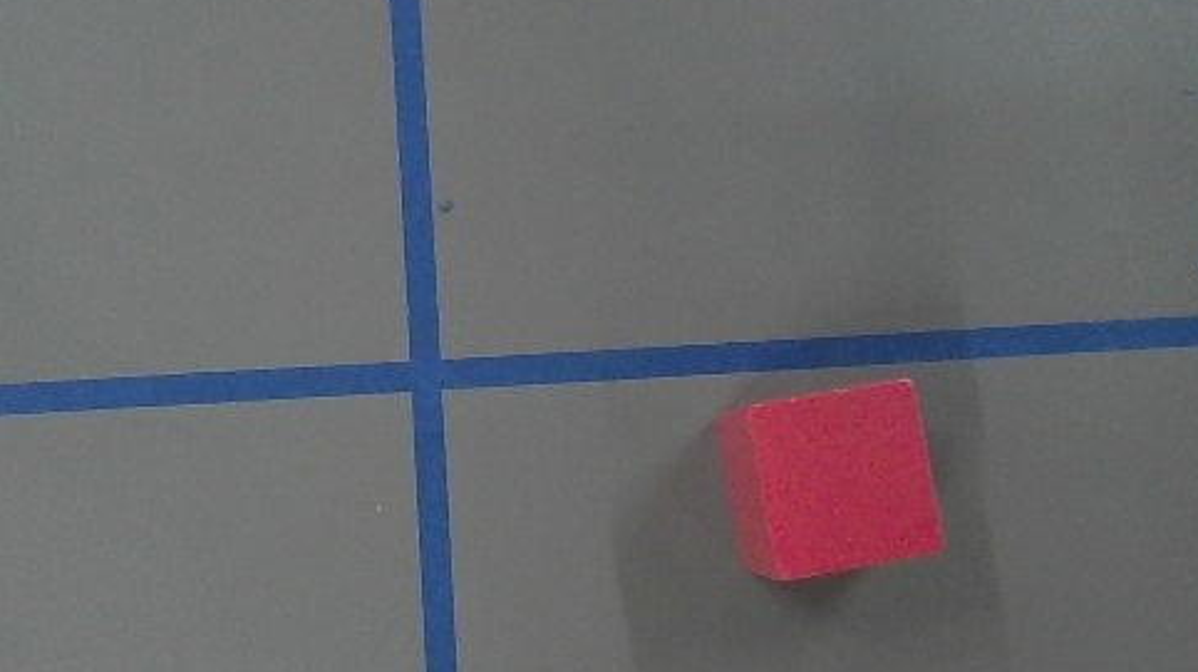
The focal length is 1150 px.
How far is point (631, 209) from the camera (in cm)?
38.1
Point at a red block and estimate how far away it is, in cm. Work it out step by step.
Pixel: (829, 467)
Endpoints: (732, 500), (929, 462)
Size in the image = sqrt((929 - 732)^2 + (500 - 462)^2) = 201 px
Real size: about 6.0 cm
Distance = focal length * real size / size in the image = 1150 * 6.0 / 201 = 34.3 cm
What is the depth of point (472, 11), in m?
0.385
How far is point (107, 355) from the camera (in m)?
0.375
